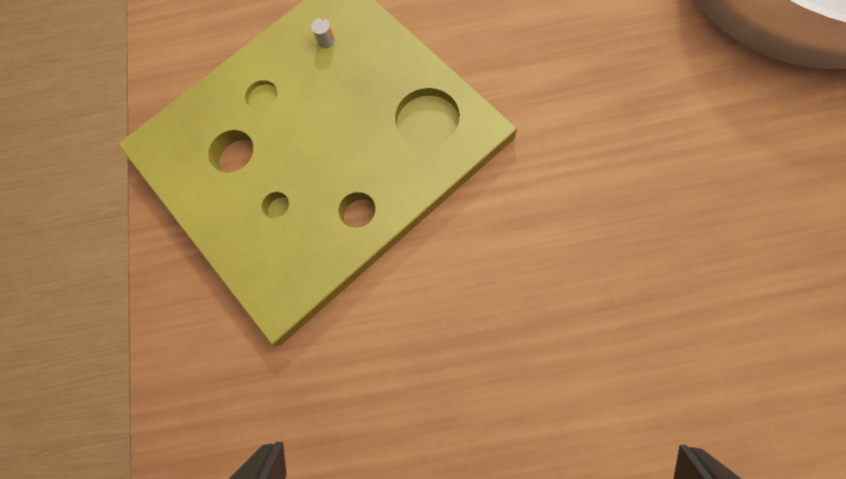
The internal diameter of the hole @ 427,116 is 1.1 inches.
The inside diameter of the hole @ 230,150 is 0.8 inches.
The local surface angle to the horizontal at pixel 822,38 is 80 degrees.
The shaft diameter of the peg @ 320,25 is 0.3 inches.
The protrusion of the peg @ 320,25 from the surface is 0.4 inches.
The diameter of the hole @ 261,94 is 0.6 inches.
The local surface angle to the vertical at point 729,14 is 20 degrees.
